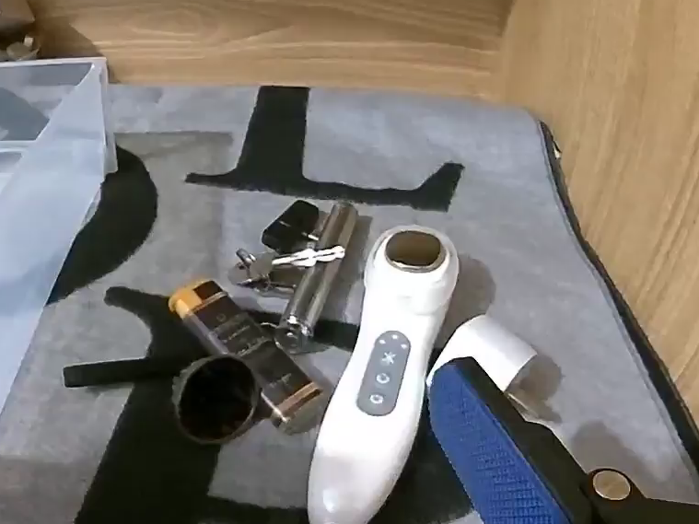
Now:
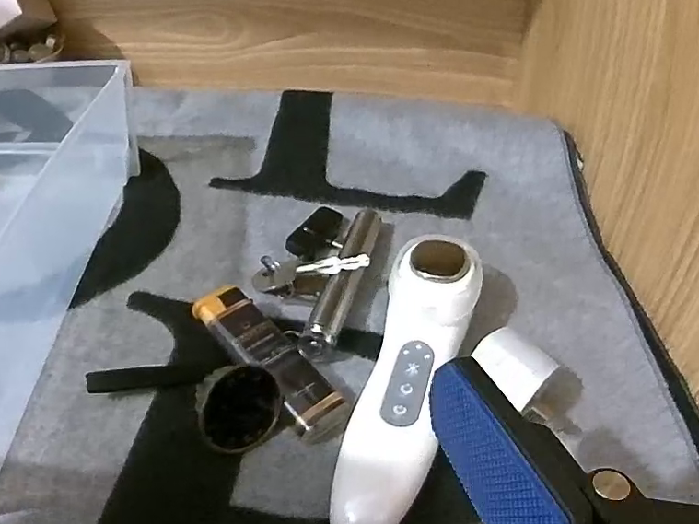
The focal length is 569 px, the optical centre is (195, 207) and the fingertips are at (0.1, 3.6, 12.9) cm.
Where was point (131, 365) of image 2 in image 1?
[108, 358]
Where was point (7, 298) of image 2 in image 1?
out of view
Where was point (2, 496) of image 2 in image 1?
out of view
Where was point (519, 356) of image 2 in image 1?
[496, 344]
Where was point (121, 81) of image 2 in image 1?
[97, 78]
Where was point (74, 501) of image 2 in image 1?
[53, 494]
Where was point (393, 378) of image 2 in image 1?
[370, 368]
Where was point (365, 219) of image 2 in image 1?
[341, 212]
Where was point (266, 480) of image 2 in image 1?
[244, 470]
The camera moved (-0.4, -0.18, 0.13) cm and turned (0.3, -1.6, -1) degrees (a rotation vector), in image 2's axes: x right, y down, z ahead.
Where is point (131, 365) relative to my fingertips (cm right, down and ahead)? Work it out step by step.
Same point in image 1: (108, 358)
Lens distortion: small
Without the rotation = (108, 358) rotated by (-0.3, 1.6, 1) degrees = (121, 359)
Parallax in x = 121 − 131 = -10 px
Pixels from centre = 121 − 195 = -74 px
Depth = (focal length × move right − pixels from centre × move ahead) ÷ parallax = (569 × (-0.4) − (-74) × 0.13) ÷ (-10) = (-227.6 − (-9.62)) ÷ (-10) = -217.98 ÷ (-10) = 21.8 cm
Right of the camera ≈ -2.6 cm
Down from the camera ≈ 6.2 cm
From the fingertips = (right, down, depth) − fingertips = (-2.6, 6.2, 21.8) − (0.1, 3.6, 12.9) = (-2.7, 2.6, 8.9) cm
Between the fingers? no
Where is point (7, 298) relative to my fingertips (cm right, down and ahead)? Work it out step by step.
Same point in image 1: out of view, so can't triangulate
Depth by eye ≈ 18.9 cm
Right of the camera ≈ -6.6 cm
Down from the camera ≈ 3.2 cm
From the fingertips = (right, down, depth) − fingertips = (-6.6, 3.2, 18.9) − (0.1, 3.6, 12.9) = (-6.7, -0.4, 6.0) cm
Between the fingers? no
